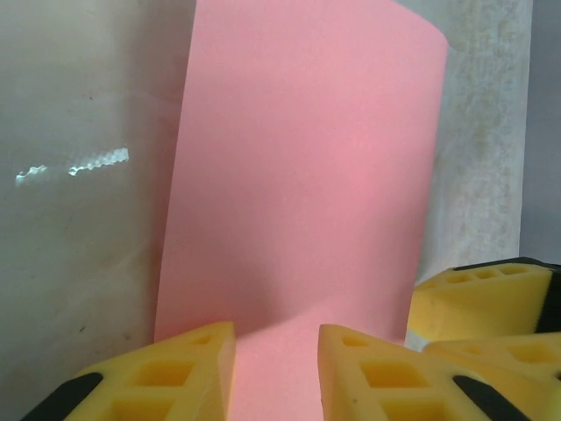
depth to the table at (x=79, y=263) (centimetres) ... 7
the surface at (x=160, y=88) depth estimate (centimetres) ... 8
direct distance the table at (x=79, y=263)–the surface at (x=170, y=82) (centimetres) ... 5
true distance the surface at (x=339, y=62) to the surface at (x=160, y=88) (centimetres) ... 5
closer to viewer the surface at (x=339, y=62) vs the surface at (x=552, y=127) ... surface at (x=339, y=62)
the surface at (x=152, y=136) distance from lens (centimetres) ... 8
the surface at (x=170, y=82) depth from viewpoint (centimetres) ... 8
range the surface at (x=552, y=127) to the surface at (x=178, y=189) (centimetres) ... 54
